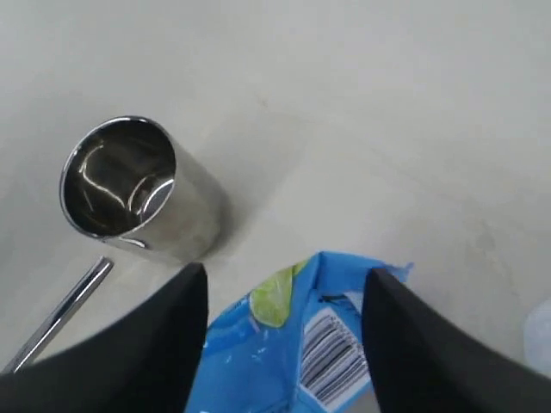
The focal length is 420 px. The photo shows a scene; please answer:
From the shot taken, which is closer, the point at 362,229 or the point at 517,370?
the point at 517,370

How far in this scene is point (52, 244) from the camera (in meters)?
0.31

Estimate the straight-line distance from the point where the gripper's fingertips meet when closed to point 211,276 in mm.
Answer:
163

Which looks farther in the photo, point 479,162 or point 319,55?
point 319,55

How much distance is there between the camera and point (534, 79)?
0.872 feet

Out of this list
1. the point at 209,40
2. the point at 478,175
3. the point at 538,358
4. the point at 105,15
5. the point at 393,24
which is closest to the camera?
the point at 538,358

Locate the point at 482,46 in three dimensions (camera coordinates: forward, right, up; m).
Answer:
(0.281, 0.136, 0.094)

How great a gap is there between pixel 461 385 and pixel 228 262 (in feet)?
0.72

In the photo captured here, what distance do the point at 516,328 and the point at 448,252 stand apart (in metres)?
0.05

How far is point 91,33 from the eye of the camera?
1.220ft

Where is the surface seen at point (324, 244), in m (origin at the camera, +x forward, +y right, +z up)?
(0.265, 0.031, -0.035)

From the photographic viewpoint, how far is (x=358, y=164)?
0.28 m

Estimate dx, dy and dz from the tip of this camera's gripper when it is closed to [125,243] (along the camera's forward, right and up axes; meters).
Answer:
(0.103, -0.080, 0.005)

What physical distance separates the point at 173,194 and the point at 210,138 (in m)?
0.10

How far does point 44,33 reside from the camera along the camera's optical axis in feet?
1.27

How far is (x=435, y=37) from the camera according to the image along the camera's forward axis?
0.955 ft

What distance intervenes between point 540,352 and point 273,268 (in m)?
0.15

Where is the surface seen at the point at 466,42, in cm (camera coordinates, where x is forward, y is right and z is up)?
(28.4, 12.7, 9.7)

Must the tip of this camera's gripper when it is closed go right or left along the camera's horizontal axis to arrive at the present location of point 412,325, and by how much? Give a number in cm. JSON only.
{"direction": "right", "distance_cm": 2.6}

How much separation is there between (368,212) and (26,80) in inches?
12.40

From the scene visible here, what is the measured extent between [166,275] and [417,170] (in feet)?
0.58

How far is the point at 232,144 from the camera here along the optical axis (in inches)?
11.93

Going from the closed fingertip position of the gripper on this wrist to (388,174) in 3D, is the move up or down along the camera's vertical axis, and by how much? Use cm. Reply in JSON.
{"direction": "up", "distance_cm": 4.3}

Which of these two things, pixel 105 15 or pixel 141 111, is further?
pixel 105 15

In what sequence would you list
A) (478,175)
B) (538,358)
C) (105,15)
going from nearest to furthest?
(538,358) < (478,175) < (105,15)

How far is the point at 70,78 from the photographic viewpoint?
1.184ft

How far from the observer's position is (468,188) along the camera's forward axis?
0.838 ft
